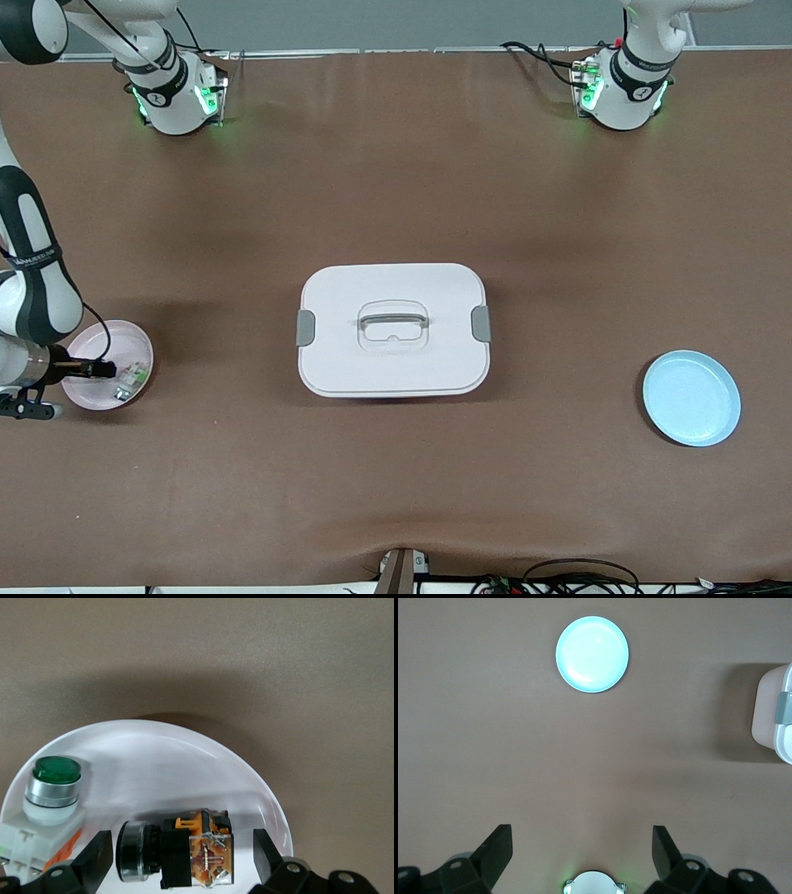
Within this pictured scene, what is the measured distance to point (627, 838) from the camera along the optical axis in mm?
713

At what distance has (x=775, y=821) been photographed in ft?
2.227

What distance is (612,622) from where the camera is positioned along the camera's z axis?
1.979ft

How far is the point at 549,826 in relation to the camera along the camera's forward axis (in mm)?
718

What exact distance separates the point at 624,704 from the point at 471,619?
45.9 centimetres

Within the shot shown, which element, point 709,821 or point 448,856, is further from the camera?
point 448,856

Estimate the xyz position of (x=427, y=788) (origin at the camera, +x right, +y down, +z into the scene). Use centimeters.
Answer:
(-51.4, 12.2, 71.6)

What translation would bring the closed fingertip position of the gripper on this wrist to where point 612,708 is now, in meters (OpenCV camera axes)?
(0.054, -0.170, 0.480)

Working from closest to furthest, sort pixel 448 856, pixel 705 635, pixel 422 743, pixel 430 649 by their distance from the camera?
pixel 705 635
pixel 430 649
pixel 422 743
pixel 448 856

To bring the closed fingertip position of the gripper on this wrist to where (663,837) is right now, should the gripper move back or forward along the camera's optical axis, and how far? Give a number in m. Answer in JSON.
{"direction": "back", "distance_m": 0.032}

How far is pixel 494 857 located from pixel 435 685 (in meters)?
0.701

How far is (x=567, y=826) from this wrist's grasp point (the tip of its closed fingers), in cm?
58.2

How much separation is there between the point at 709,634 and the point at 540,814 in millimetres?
674

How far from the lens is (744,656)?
0.601 metres

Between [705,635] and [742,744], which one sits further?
[742,744]

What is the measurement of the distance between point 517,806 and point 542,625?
20.04 inches

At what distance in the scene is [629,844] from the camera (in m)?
0.716

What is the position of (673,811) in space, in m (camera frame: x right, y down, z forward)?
(0.222, 0.181, 0.689)

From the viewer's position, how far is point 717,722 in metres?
0.636

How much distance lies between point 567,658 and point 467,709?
31.7 centimetres

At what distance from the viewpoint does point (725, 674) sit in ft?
2.009

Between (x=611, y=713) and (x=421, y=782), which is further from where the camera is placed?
(x=421, y=782)

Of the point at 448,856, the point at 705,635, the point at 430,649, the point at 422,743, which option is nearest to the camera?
the point at 705,635

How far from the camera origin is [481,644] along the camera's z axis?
62.9 centimetres

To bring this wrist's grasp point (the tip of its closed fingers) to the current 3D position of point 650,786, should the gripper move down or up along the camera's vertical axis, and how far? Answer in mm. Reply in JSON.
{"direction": "down", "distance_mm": 45}

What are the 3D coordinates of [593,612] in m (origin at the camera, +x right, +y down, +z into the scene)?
(-0.009, -0.345, 0.601)

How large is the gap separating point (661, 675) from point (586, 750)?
28.2 cm
